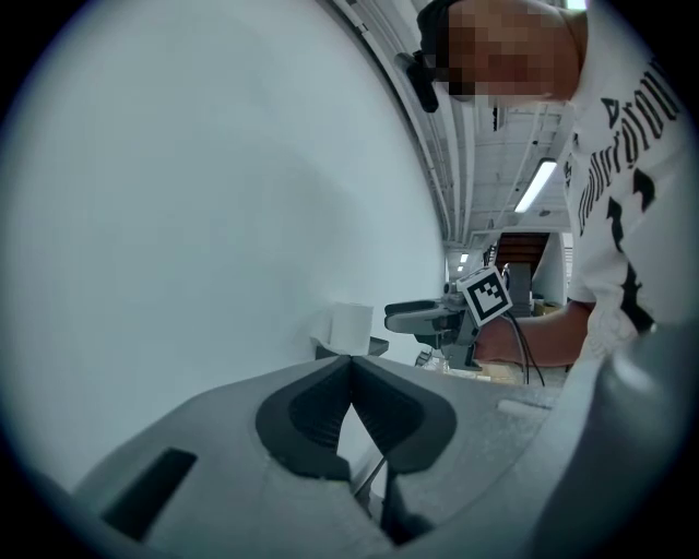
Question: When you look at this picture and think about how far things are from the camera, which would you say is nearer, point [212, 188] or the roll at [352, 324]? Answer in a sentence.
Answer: Comparing point [212, 188] and the roll at [352, 324], the smaller distance from the camera belongs to point [212, 188].

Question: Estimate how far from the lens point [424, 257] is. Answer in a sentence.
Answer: From where the picture was taken, point [424, 257] is about 135.9 centimetres away.

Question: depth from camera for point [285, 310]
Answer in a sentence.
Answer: The z-distance from the camera to point [285, 310] is 26.5 centimetres.

